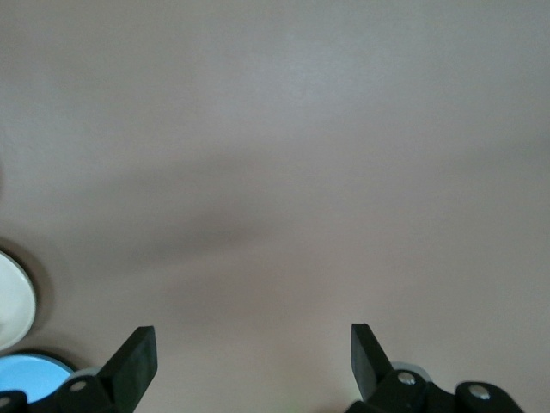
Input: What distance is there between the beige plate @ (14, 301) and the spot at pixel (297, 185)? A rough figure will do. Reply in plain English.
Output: The vector from the beige plate @ (14, 301) to the spot at pixel (297, 185) has a length of 485 mm.
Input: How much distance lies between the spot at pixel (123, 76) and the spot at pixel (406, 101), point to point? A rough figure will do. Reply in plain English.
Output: As the crow flies, the spot at pixel (123, 76) to the spot at pixel (406, 101) is 421 mm.
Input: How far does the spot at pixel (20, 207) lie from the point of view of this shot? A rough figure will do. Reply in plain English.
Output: Measured from the camera, the spot at pixel (20, 207) is 517 mm away.
